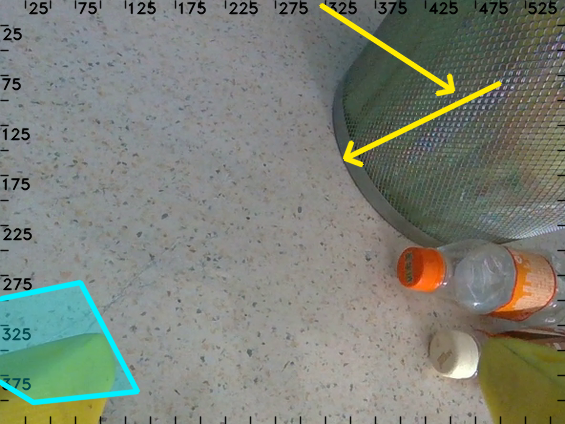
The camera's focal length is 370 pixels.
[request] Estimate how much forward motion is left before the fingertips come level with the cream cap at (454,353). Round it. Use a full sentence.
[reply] The remaining forward travel before the fingers are even with the cream cap at (454,353) is 12 cm.
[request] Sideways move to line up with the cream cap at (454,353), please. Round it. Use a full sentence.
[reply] Measured left/right from the fingertips, the cream cap at (454,353) sits 11 cm right.
